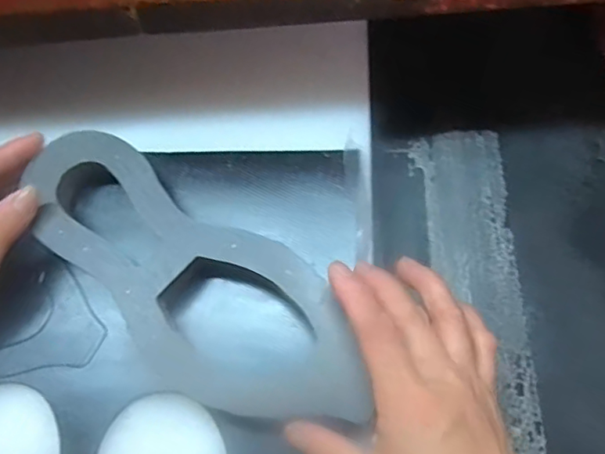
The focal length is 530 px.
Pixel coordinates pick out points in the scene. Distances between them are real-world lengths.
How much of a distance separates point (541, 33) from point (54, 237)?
37.4cm

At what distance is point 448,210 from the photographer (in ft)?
1.205

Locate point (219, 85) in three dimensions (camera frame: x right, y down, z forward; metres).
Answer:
(-0.059, -0.100, 0.376)

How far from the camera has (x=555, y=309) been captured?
0.336m

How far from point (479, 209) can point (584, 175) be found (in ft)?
0.257

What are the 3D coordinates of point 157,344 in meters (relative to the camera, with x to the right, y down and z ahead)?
(-0.083, 0.067, 0.305)

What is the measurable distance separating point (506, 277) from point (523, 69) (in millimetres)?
165

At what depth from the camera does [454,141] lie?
0.389m

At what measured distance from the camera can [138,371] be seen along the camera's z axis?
0.301 meters

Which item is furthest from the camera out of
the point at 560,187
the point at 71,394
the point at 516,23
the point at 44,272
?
the point at 516,23

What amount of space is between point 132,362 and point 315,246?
4.89 inches

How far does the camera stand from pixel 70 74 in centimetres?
37.1

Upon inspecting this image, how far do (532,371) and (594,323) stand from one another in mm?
51

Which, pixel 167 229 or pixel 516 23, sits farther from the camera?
pixel 516 23

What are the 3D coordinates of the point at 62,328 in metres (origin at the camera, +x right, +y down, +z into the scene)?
(-0.143, 0.060, 0.317)

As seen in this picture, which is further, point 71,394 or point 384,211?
point 384,211

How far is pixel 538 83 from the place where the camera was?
0.399 m

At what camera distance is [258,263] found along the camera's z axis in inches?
11.80

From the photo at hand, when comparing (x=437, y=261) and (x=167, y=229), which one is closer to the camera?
(x=167, y=229)

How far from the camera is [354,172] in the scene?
33.9 centimetres

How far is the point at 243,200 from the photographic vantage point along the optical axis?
13.34 inches

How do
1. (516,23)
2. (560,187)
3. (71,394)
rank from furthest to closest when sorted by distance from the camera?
1. (516,23)
2. (560,187)
3. (71,394)

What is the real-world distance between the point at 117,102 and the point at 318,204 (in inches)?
6.89
